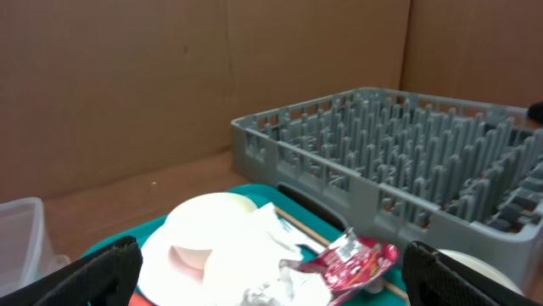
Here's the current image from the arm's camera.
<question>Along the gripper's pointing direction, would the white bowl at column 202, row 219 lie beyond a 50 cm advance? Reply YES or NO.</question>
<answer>NO</answer>
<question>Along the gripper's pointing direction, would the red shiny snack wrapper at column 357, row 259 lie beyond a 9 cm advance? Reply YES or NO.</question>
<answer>YES</answer>
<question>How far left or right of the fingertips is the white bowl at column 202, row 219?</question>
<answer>left: 9.1 cm</answer>
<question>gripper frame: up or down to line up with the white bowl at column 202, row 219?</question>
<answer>down</answer>
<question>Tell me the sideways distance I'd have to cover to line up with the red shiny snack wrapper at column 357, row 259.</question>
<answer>right: 9.8 cm</answer>
